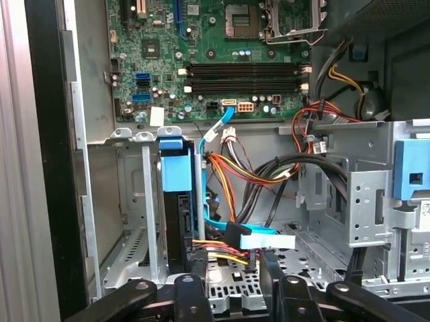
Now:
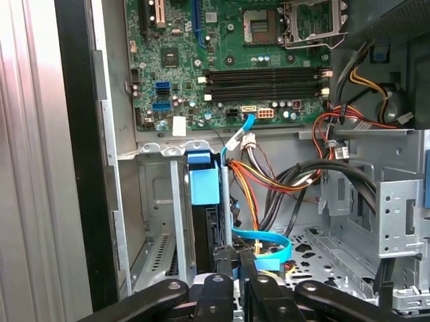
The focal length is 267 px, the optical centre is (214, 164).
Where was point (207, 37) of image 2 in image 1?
[189, 30]
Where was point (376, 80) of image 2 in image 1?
[355, 78]
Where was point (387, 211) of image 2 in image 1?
[357, 201]
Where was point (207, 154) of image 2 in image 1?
[180, 140]
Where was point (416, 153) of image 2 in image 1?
[386, 144]
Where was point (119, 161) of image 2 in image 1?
[89, 146]
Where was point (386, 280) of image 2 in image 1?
[356, 269]
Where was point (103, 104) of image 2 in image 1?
[72, 86]
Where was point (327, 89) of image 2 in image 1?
[306, 85]
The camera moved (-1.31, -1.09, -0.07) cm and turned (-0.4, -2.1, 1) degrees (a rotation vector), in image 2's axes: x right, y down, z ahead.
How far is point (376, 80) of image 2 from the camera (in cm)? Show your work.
In image 1: (355, 78)
Lens distortion: small
Without the rotation = (355, 78) rotated by (0.4, 2.1, -1) degrees = (367, 72)
Shift in x = 367 - 376 = -9 px, too small to triangulate
Depth ≈ 34.4 cm
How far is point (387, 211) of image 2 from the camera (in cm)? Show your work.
In image 1: (357, 201)
Lens distortion: small
Without the rotation = (357, 201) rotated by (0.4, 2.1, -1) degrees = (370, 197)
Shift in x = 370 - 387 = -17 px
Pixels from centre = 370 - 214 = 156 px
Depth = (focal length * move right - pixels from centre * move ahead) / shift = (267 * (-1.31) - 156 * (-0.07)) / (-17) = (-349.77 - (-10.92)) / (-17) = -338.85 / (-17) = 19.9 cm
